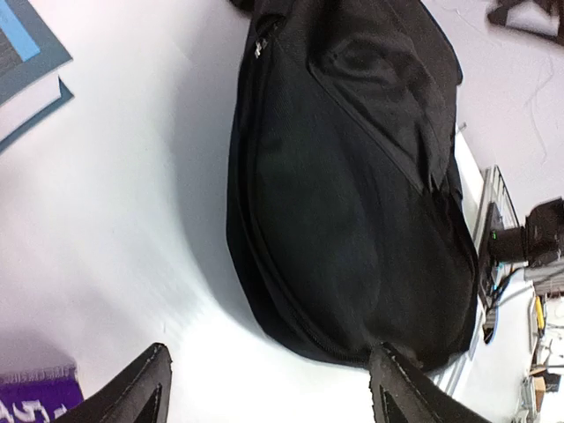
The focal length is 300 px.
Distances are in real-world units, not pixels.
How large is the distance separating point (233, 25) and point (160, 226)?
0.191 m

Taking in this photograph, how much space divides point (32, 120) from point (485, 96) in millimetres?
620

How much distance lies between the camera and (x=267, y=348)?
18.9 centimetres

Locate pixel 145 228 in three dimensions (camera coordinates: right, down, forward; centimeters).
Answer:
(-7.6, 1.3, 16.6)

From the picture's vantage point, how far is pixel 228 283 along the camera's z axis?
186 millimetres

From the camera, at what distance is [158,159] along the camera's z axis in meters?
0.179

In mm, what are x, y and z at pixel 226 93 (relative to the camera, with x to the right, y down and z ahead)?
(-37, -86, 217)

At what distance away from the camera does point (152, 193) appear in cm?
17.3

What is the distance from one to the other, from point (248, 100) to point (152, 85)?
88 mm

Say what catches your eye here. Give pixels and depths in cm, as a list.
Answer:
- zip (264, 264): 14.7 cm

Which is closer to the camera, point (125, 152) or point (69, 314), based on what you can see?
point (69, 314)

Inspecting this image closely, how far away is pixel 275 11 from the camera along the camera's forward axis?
156 mm

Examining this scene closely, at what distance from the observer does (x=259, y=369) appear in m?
0.182

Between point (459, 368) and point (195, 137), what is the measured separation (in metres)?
0.406

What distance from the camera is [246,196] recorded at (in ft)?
0.473

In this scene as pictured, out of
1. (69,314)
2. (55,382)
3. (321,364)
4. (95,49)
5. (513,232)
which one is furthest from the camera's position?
(513,232)

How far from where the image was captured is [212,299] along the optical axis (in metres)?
0.178
